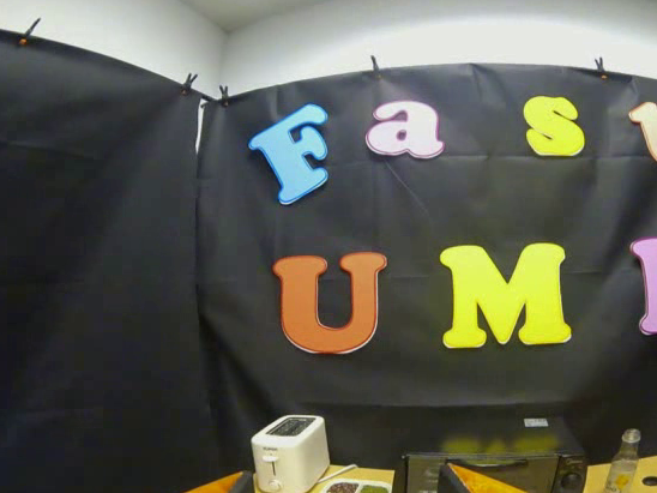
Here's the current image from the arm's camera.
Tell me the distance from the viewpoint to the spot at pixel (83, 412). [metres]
0.660 metres
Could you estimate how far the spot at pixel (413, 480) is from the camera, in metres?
0.511 metres
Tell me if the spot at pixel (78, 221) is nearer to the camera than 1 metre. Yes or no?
yes
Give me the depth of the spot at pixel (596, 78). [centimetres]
92.1 centimetres
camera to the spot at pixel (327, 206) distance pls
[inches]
42.4 inches
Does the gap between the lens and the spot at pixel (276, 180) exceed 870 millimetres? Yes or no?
yes
